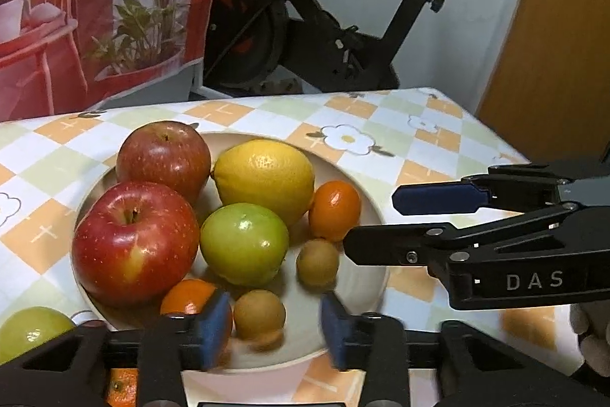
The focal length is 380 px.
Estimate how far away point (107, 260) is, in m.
0.16
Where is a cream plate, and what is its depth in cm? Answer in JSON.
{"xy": [361, 298], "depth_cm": 20.4}
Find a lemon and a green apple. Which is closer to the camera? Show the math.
Lemon: at (265, 179), depth ≈ 21.9 cm
Green apple: at (245, 242), depth ≈ 19.0 cm
Depths: 19.0 < 21.9
Closer to the camera: green apple
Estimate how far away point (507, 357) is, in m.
0.07
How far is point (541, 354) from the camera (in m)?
0.20
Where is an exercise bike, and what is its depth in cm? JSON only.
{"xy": [321, 20], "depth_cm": 89.0}
